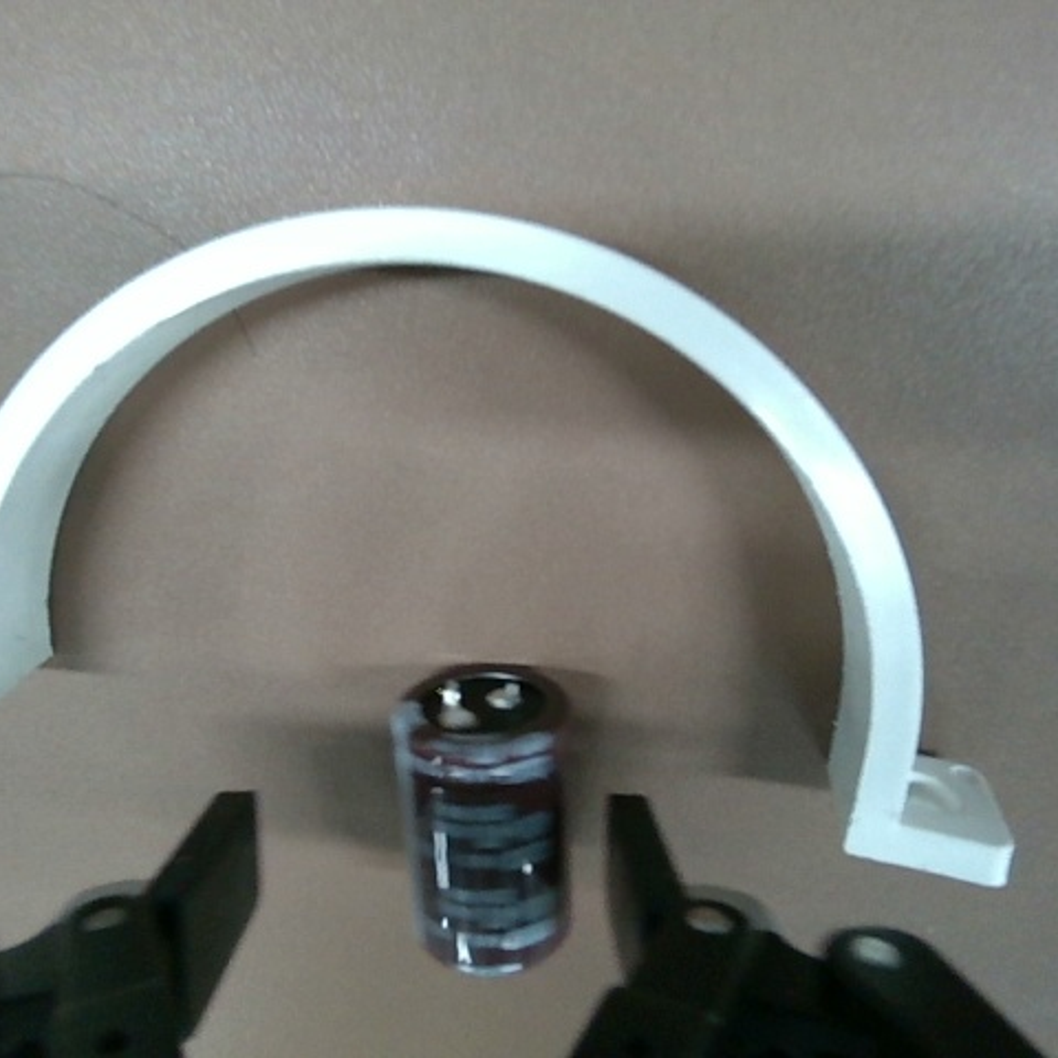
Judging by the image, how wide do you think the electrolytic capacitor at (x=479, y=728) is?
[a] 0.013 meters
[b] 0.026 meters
[b]
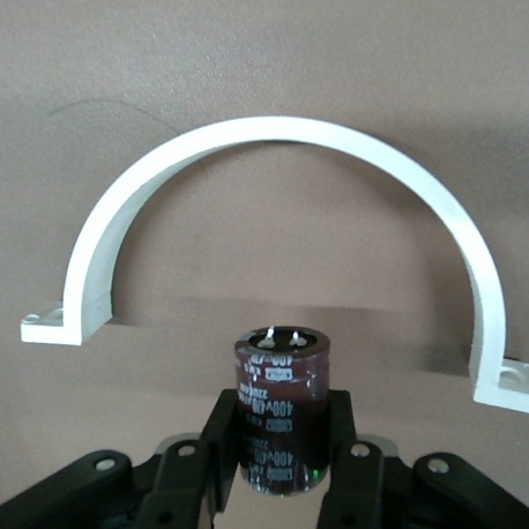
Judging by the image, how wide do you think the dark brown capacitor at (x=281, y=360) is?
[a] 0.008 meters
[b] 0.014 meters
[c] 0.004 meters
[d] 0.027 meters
[d]
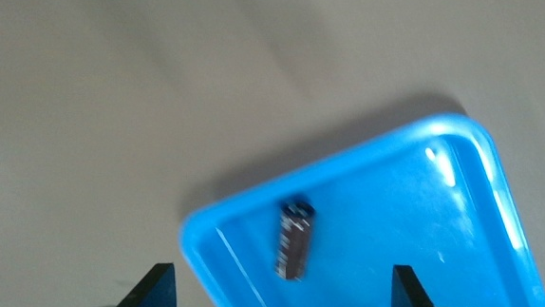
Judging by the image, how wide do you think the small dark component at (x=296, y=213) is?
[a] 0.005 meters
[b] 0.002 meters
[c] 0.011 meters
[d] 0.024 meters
[d]
